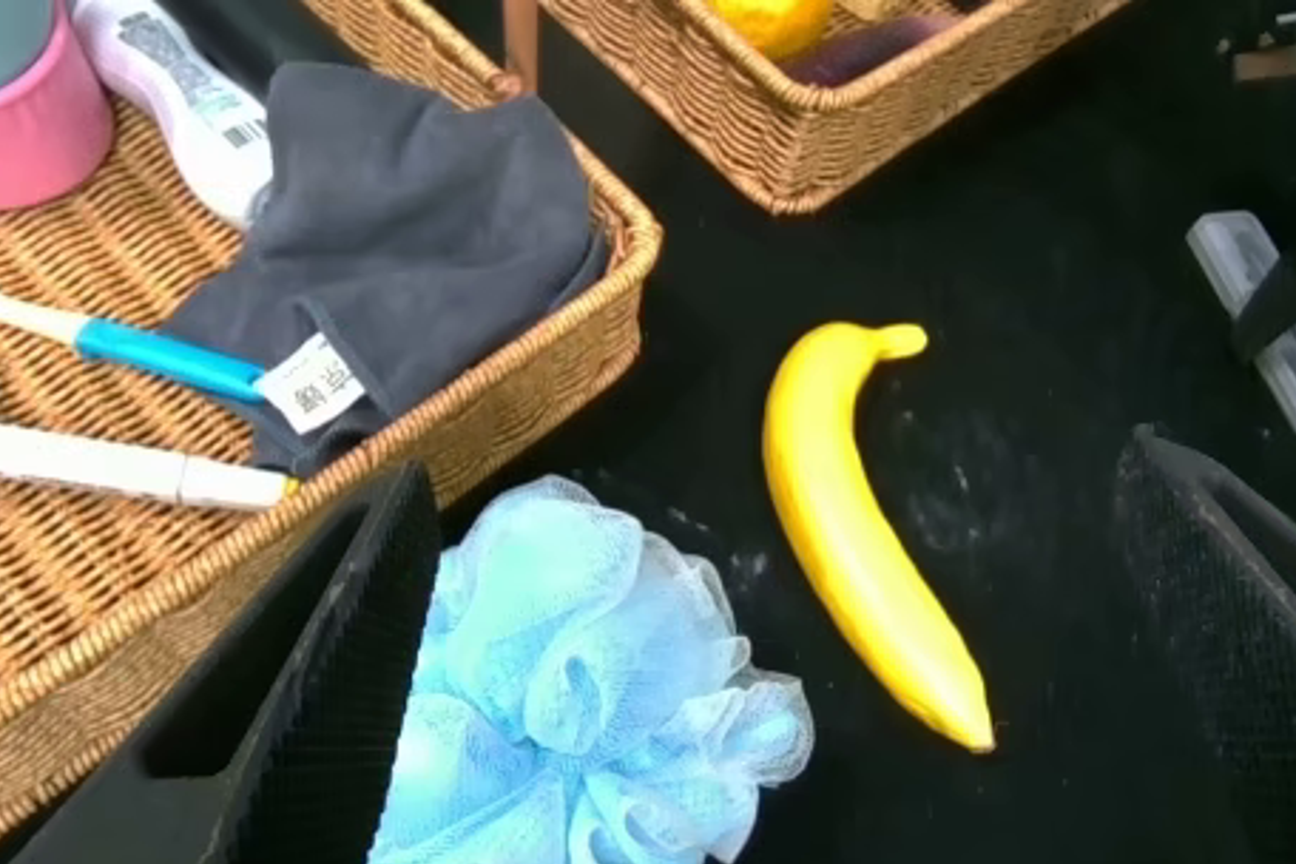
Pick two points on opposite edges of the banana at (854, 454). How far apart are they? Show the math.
Physical span ≈ 15.4 cm
Endpoints: (832, 324), (896, 697)
Span in pixels = √((896 − 832)² + (697 − 324)²) = 378 px
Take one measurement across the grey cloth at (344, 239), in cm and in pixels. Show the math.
Physical span ≈ 16.1 cm
Endpoints: (194, 340), (543, 107)
Span in pixels = √((543 − 194)² + (340 − 107)²) = 420 px
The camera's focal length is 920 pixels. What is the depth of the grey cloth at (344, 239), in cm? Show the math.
Distance = focal length × physical span / span in pixels = 920 × 16.1 / 420 = 35.3 cm
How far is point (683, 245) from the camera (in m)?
0.425
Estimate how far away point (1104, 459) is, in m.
0.410
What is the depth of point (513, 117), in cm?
33.0
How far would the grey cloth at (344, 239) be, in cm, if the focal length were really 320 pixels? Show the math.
Distance = focal length × physical span / span in pixels = 320 × 16.1 / 420 = 12.3 cm
